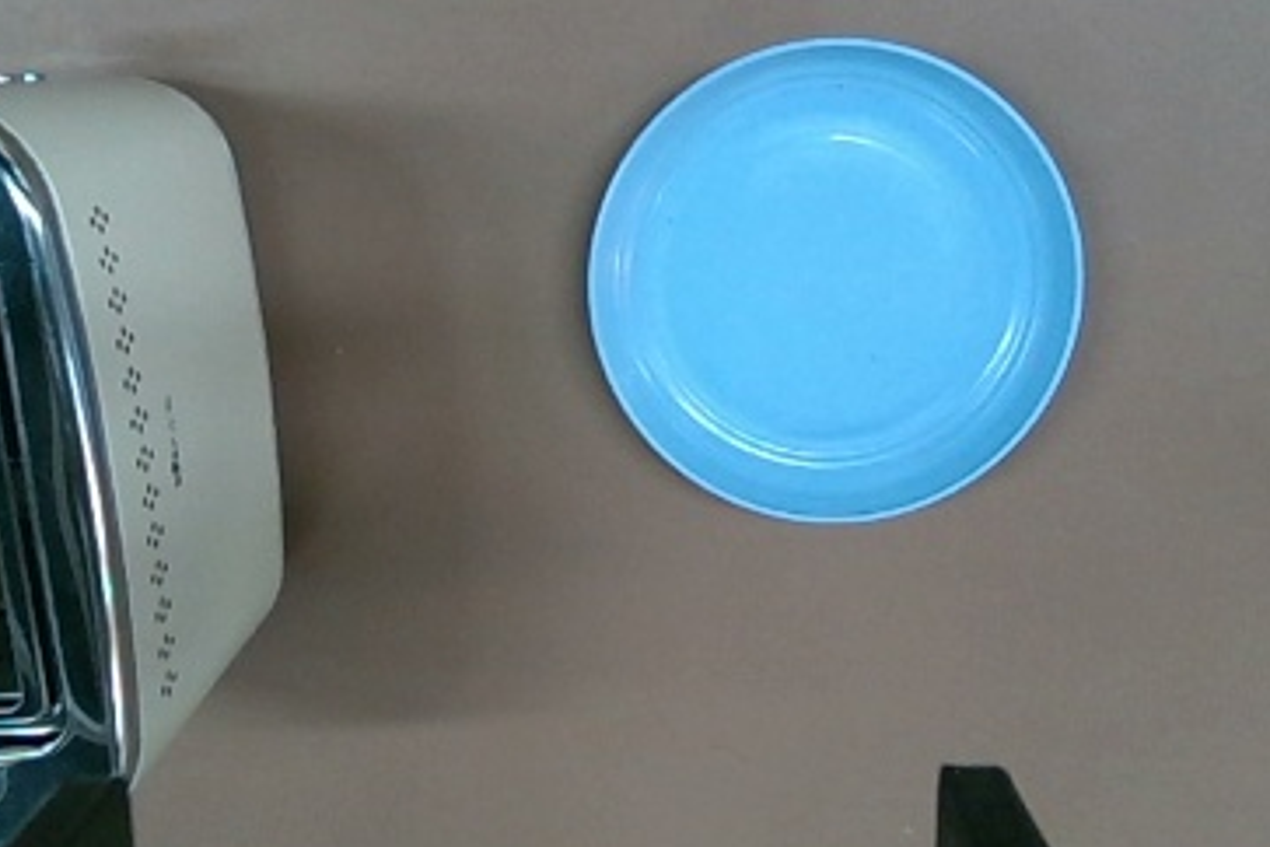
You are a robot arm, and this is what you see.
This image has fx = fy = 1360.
Toward which side of the frame must the cream-and-chrome toaster be moved to get to the blue plate at pixel (834,253)? Say left or right.
right
Based on the photo, is the blue plate at pixel (834,253) too wide to grip with fingers that open to 3 inches? Answer yes or no.
Yes.
